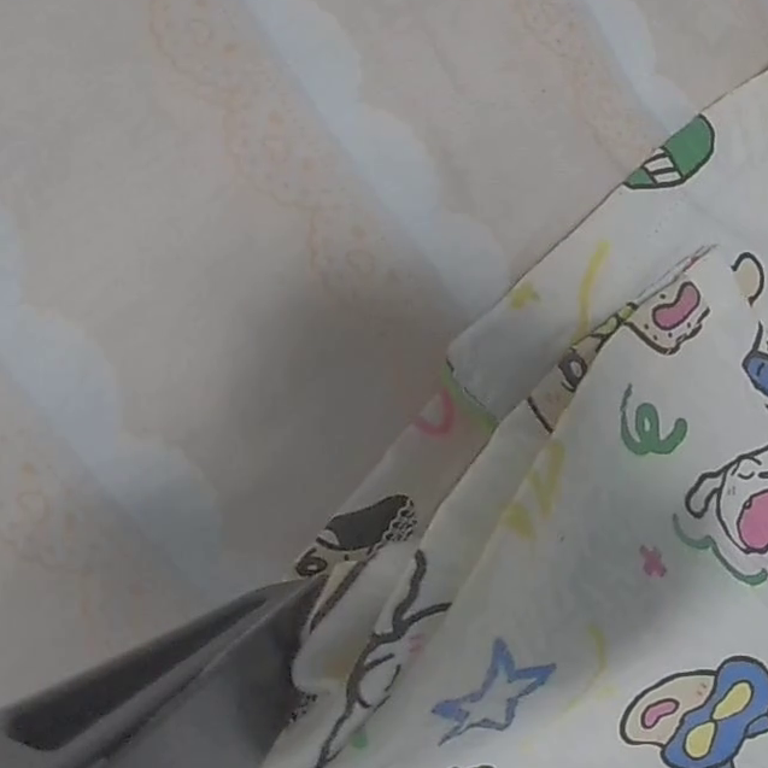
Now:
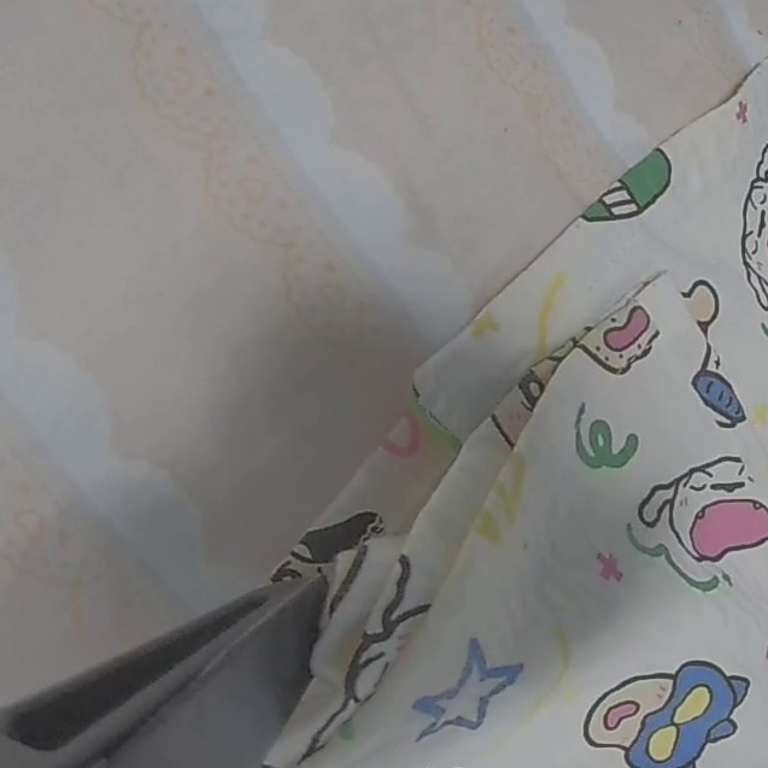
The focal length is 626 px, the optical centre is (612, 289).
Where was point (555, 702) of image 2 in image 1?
[590, 700]
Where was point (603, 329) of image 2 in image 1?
[651, 306]
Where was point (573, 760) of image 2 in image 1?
[607, 757]
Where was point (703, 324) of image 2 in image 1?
[750, 301]
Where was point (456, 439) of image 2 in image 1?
[492, 419]
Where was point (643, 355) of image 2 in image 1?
[692, 334]
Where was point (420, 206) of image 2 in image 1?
[454, 169]
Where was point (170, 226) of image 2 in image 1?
[187, 187]
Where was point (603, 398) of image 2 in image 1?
[650, 379]
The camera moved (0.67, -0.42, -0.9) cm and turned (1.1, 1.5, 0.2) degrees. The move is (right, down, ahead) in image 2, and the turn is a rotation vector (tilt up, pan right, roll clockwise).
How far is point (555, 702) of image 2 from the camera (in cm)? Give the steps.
Same point in image 1: (590, 700)
Lens distortion: too large to triangulate
Depth ≈ 13.4 cm
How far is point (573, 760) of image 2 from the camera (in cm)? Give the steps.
Same point in image 1: (607, 757)
Lens distortion: too large to triangulate
Depth ≈ 13.8 cm
